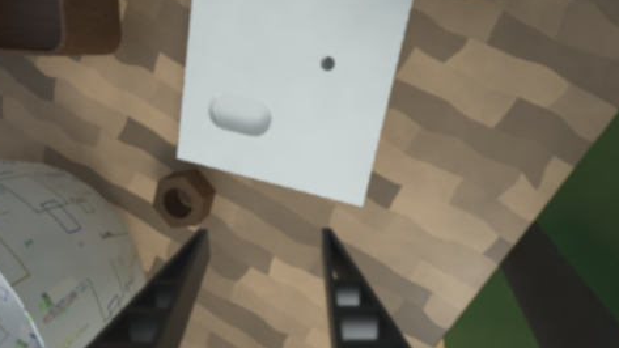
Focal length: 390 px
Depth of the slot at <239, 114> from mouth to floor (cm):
0.8 cm
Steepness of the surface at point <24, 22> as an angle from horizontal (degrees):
0 degrees
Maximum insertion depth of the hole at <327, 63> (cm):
1.2 cm
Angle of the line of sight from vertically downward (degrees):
22 degrees
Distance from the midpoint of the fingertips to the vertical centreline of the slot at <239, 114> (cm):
6.7 cm
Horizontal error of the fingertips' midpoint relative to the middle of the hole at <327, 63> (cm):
4.7 cm
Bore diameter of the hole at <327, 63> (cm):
0.9 cm
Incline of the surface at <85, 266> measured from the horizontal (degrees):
82 degrees
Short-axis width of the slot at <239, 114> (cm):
2.6 cm
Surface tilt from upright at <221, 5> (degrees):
90 degrees
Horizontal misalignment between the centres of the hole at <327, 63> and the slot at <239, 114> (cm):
6.9 cm
